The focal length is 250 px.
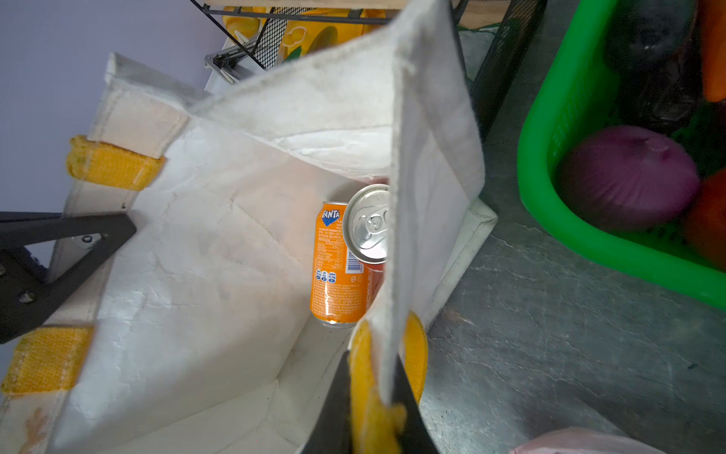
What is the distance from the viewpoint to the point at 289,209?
24.5cm

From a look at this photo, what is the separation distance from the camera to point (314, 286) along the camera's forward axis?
261mm

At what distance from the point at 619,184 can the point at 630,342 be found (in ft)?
0.394

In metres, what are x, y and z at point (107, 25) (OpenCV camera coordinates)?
(-0.424, -0.296, 0.415)

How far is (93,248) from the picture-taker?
0.528ft

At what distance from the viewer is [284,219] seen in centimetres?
24.9

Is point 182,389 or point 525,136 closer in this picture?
point 525,136

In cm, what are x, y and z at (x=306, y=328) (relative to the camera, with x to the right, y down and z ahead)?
(-7.6, 13.1, 32.4)

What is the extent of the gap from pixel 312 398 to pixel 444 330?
176 millimetres

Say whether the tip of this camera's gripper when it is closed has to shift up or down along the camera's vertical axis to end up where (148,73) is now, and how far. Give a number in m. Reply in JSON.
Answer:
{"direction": "up", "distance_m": 0.107}

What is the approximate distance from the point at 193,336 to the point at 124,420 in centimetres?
6.6

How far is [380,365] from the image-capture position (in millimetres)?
69

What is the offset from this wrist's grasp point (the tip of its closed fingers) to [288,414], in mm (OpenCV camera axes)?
(-93, 170, 212)

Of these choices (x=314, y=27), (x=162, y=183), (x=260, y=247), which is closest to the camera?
(x=162, y=183)

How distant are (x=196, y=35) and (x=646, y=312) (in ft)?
2.486

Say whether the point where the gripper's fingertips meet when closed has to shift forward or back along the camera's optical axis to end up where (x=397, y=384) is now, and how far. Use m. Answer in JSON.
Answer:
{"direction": "back", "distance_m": 0.025}

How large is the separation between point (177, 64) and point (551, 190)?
0.657 meters

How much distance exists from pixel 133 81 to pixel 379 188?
0.135 m

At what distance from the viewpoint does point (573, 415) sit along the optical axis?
20.3cm

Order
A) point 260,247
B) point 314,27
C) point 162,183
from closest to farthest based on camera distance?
point 162,183, point 260,247, point 314,27

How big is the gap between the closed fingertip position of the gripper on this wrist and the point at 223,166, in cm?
15.1

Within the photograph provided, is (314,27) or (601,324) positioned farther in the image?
(314,27)

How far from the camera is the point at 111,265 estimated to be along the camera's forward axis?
17.4 cm

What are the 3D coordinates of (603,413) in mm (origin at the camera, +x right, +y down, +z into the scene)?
(182, 141, 196)

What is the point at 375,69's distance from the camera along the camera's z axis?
2.40 inches

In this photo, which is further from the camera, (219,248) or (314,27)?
(314,27)

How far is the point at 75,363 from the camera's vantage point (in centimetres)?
16.9
